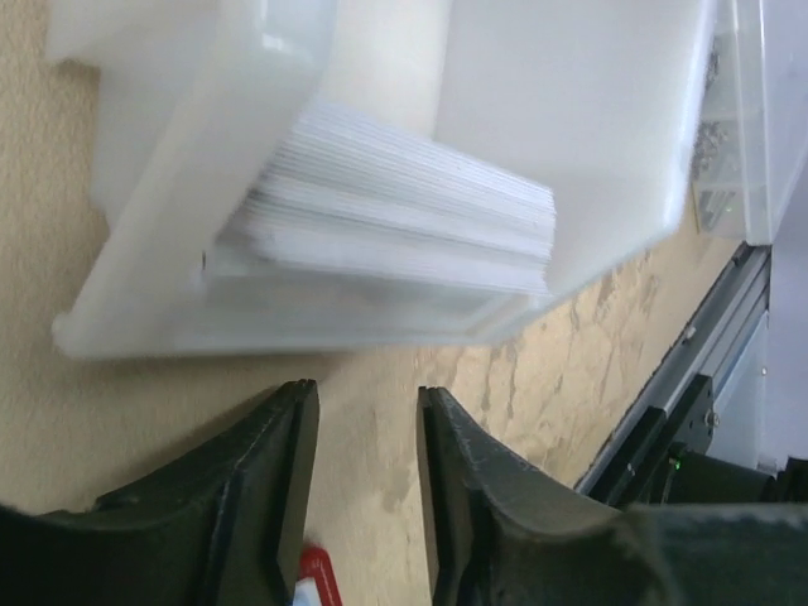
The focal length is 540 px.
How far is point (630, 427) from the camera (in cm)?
35.2
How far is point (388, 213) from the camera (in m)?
0.10
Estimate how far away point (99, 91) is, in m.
0.11
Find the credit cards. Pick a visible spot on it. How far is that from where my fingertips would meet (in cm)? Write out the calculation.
Where the fingertips would meet: pixel (365, 397), depth ≈ 14.8 cm
Credit cards: pixel (407, 216), depth ≈ 10.1 cm
Forward = object depth − fingertip depth = 10.1 − 14.8 = -4.7 cm
Right of the fingertips ≈ 1.0 cm
Down from the fingertips ≈ -4.1 cm
Total distance = √(forward² + right² + down²) = √((-4.7)² + 1.0² + (-4.1)²) = 6.3 cm
